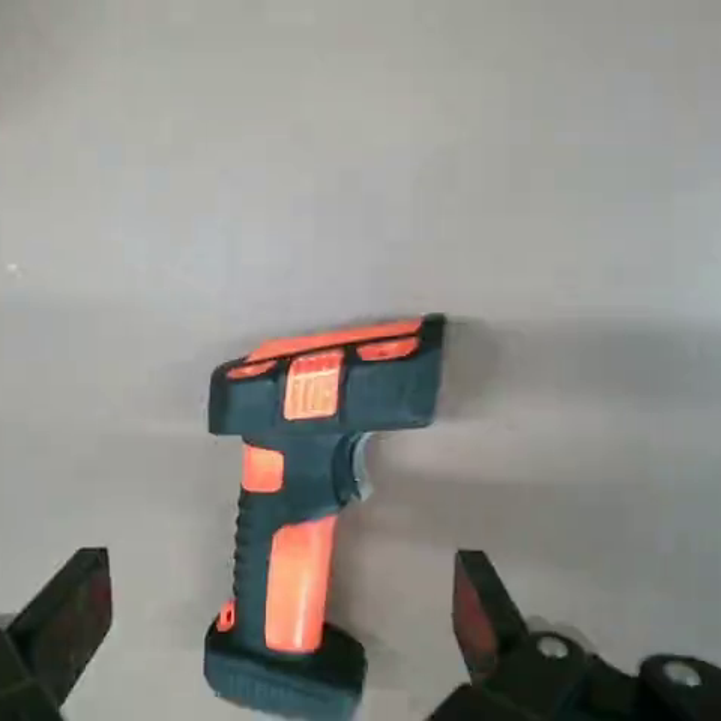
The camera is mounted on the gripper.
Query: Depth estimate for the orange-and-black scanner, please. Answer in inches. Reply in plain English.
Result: It's roughly 8.8 inches from the lens.
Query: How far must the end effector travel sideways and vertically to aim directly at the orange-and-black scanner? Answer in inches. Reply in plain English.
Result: It needs 0.1 inches to the right and 1.2 inches up.
